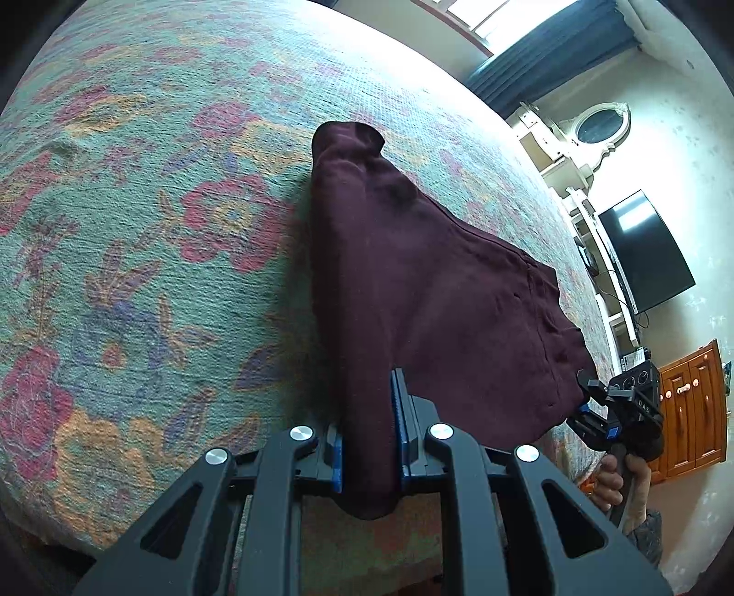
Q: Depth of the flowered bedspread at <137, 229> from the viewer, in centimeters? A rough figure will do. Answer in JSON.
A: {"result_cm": 10}
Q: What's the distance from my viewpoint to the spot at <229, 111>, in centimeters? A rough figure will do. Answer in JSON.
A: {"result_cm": 17}
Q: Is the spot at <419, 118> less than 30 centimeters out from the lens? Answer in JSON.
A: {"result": false}
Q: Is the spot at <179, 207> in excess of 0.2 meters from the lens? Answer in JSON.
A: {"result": false}
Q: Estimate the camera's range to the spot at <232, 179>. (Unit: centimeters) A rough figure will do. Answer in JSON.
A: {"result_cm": 15}
